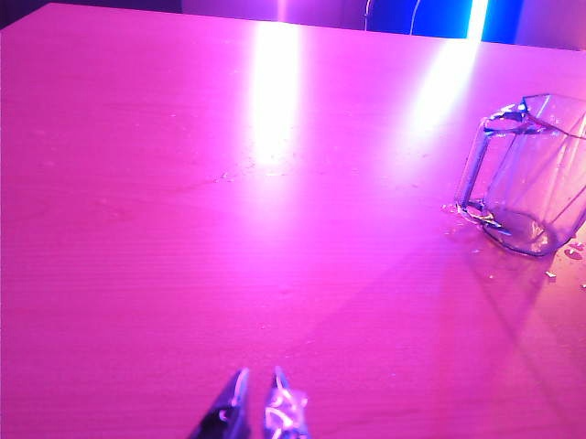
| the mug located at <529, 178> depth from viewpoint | 29.4cm |
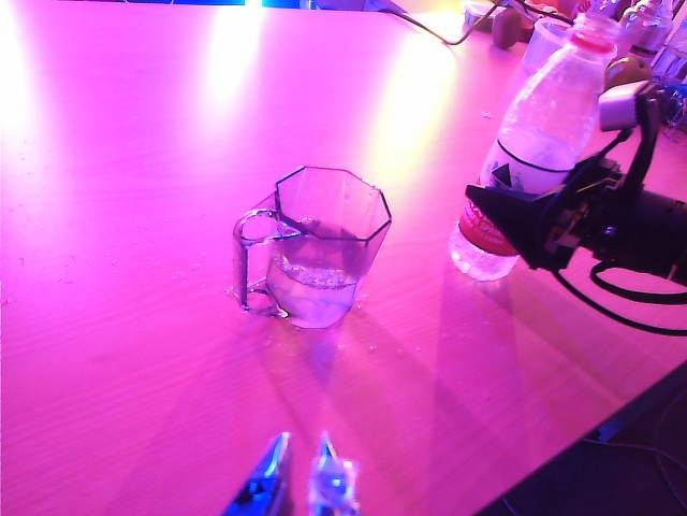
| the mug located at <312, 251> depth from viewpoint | 31.5cm |
